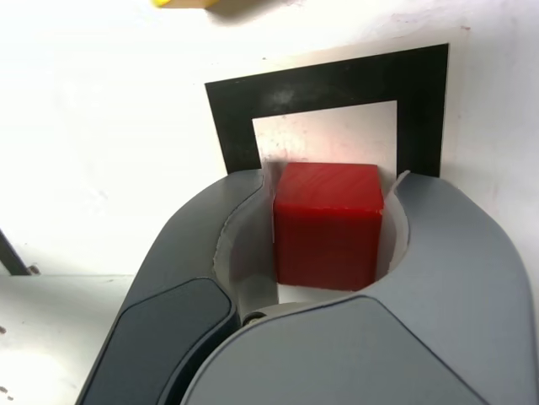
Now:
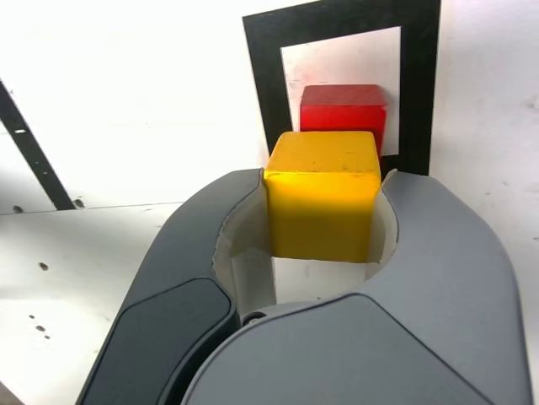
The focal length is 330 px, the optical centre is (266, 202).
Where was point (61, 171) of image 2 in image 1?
[12, 237]
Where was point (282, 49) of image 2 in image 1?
[254, 120]
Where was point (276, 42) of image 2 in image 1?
[247, 113]
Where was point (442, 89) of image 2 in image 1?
[449, 172]
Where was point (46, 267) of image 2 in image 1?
[4, 331]
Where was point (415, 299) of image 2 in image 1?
on the gripper
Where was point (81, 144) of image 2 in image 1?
[31, 211]
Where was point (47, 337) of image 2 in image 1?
[10, 398]
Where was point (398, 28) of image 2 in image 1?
[394, 102]
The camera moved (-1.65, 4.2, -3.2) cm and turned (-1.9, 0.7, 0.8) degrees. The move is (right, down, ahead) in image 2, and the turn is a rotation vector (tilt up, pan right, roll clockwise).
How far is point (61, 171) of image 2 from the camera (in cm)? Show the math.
Match in image 1: (12, 237)
Lens distortion: small
Without the rotation = (12, 237) rotated by (1.9, -0.7, -0.8) degrees = (7, 230)
Parallax in y = 230 - 171 = 59 px
Pixels from centre = 230 - 202 = 28 px
Depth = (focal length · move down - pixels from centre · move ahead) / parallax = (330 · 4.2 - 28 · (-3.2)) / 59 = (1386 - (-89.6)) / 59 = 1475.6 / 59 = 25.0 cm
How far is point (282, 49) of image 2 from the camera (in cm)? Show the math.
Match in image 1: (254, 120)
Lens distortion: small
Without the rotation = (254, 120) rotated by (1.9, -0.7, -0.8) degrees = (249, 108)
Parallax in y = 108 - 49 = 59 px
Pixels from centre = 108 - 202 = -94 px
Depth = (focal length · move down - pixels from centre · move ahead) / parallax = (330 · 4.2 - (-94) · (-3.2)) / 59 = (1386 - 300.8) / 59 = 1085.2 / 59 = 18.4 cm
